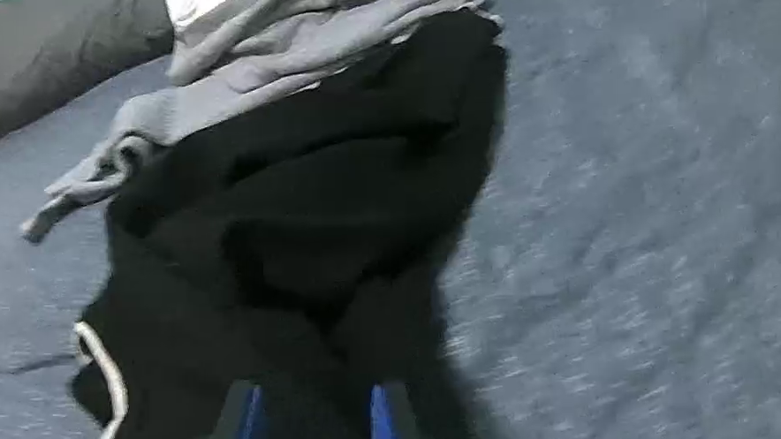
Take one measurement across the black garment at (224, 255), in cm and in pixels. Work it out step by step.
Real span: about 20.1 cm
Edge pixels: (110, 246), (434, 274)
Span in pixels = sqrt((434 - 110)^2 + (274 - 246)^2) = 325 px
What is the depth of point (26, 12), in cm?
90.6
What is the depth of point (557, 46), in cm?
47.8
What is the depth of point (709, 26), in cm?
41.1
